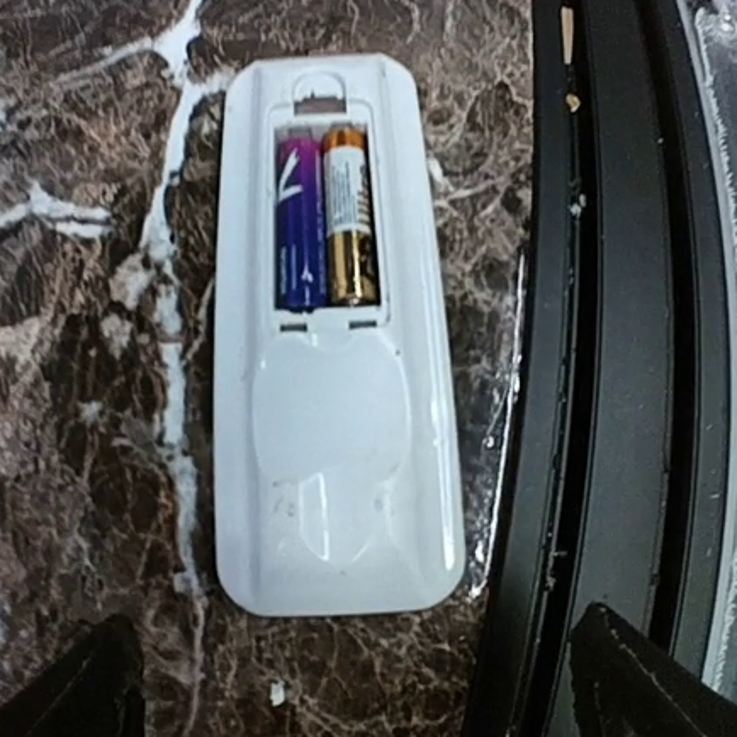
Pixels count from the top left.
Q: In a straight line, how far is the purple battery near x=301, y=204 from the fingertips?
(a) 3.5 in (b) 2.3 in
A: a
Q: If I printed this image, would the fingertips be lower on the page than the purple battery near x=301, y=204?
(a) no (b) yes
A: b
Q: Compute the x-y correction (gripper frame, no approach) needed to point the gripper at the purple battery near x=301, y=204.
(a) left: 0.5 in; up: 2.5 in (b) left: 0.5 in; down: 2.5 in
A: a
